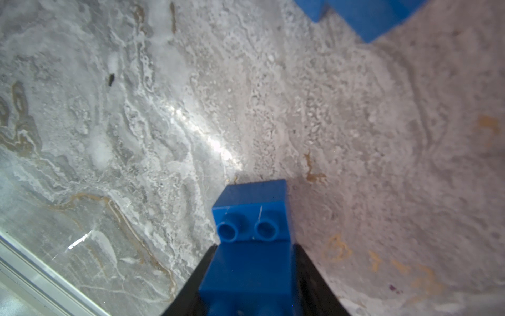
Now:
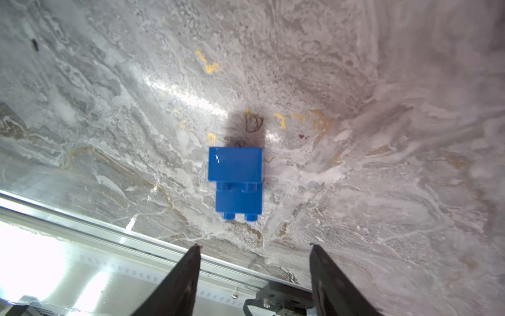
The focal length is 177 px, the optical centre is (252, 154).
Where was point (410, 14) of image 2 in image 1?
out of view
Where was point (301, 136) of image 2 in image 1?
[392, 287]
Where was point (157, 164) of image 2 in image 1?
[182, 248]
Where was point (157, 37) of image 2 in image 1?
[264, 125]
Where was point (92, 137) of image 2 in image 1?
[116, 189]
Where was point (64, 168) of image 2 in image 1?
[58, 206]
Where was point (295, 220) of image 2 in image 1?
out of view
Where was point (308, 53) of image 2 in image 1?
[446, 207]
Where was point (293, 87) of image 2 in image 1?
[409, 233]
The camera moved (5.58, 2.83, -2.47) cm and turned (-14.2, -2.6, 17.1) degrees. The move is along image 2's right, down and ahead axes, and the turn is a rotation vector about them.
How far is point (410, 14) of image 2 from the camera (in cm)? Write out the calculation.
Match in image 1: out of view, so can't triangulate
Depth by eye: about 8.3 cm
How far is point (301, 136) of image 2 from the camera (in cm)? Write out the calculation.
Match in image 1: (392, 287)
Lens distortion: small, but non-square pixels can throw off triangulation
Depth by eye: about 12.3 cm
